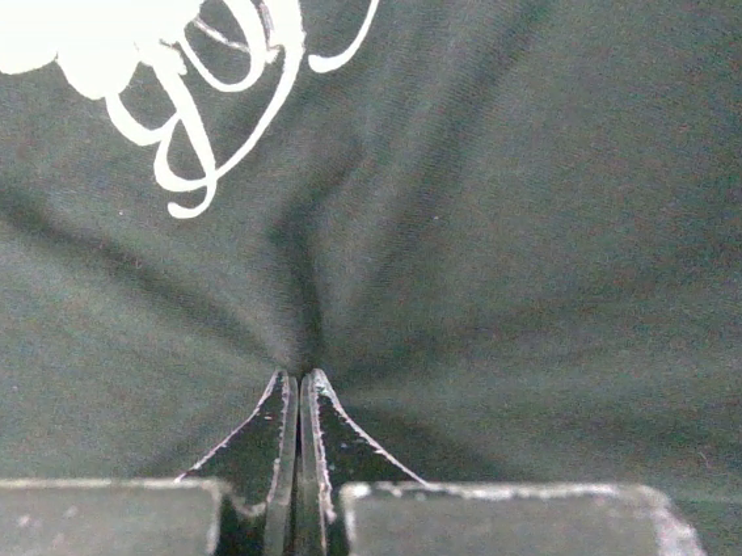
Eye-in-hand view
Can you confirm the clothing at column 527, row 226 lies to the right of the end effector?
Yes
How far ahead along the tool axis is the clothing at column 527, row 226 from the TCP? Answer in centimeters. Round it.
2cm
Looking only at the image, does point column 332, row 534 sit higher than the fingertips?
No
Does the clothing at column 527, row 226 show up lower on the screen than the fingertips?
No
